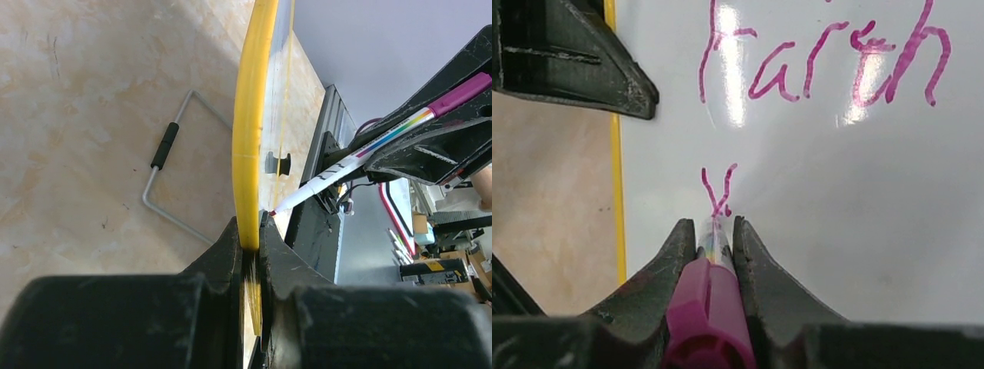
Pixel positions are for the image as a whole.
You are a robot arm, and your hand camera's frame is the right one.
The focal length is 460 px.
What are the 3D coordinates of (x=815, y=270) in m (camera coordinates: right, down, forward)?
(0.033, 0.037, 0.199)

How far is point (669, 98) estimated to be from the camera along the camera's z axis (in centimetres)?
21.4

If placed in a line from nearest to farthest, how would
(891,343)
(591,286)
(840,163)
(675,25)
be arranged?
(891,343)
(840,163)
(675,25)
(591,286)

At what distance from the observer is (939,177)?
164 millimetres

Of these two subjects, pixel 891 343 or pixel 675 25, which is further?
pixel 675 25

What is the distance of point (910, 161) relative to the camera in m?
0.17

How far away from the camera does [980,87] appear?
0.491 ft

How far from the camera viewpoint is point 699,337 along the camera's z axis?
0.236 ft

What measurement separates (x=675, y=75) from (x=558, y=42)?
0.06 metres

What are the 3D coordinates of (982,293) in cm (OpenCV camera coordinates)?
(8.8, 3.9, 16.8)

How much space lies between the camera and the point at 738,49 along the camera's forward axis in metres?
0.19

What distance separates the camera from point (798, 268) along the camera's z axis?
204 millimetres

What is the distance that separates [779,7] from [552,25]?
0.376 ft

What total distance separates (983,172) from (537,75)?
0.681ft

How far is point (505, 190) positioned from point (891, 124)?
38.5 centimetres

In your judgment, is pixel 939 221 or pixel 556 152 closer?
pixel 939 221

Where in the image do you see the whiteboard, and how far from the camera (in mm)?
[908, 235], 175 mm

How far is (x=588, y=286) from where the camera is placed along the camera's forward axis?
363 millimetres
